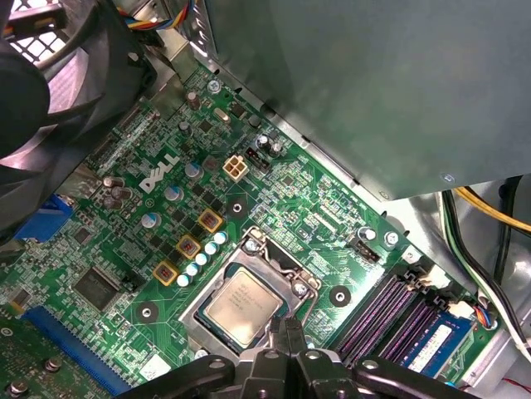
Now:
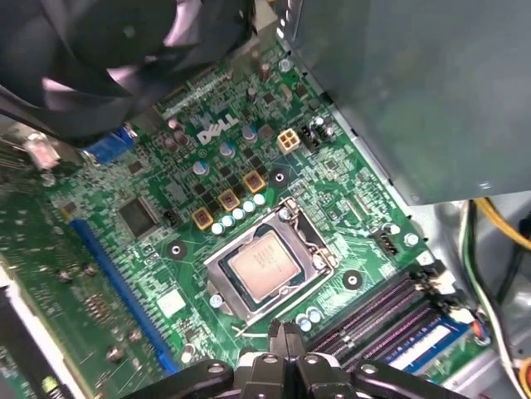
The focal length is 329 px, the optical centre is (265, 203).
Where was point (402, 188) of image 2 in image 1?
[370, 185]
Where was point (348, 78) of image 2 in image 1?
[281, 88]
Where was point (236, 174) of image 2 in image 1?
[190, 216]
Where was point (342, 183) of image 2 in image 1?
[304, 197]
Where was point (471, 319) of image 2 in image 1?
[471, 311]
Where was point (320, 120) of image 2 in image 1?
[264, 138]
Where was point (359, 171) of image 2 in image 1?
[320, 180]
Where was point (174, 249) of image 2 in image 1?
[145, 312]
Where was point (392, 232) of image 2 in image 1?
[369, 237]
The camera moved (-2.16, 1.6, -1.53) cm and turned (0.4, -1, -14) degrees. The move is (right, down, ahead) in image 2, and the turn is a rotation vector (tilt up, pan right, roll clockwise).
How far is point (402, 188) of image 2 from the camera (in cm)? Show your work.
In image 1: (370, 185)
Lens distortion: small
With the camera's turn undone = (370, 185) rotated by (-0.4, 1, 14) degrees = (377, 214)
Parallax in y = 214 − 188 = 26 px
Pixels from centre = 214 − 203 = 11 px
Depth = (focal length × move down − pixels from centre × move ahead) ÷ parallax = (329 × 1.6 − 11 × (-1.53)) ÷ 26 = (526.4 − (-16.83)) ÷ 26 = 543.23 ÷ 26 = 20.9 cm
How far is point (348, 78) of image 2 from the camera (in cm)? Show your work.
In image 1: (281, 88)
Lens distortion: small
With the camera's turn undone = (281, 88) rotated by (-0.4, 1, 14) degrees = (314, 98)
Parallax in x = 314 − 348 = -34 px
Pixels from centre = 314 − 265 = 49 px
Depth = (focal length × move right − pixels from centre × move ahead) ÷ parallax = (329 × (-2.16) − 49 × (-1.53)) ÷ (-34) = (-710.64 − (-74.97)) ÷ (-34) = -635.67 ÷ (-34) = 18.7 cm
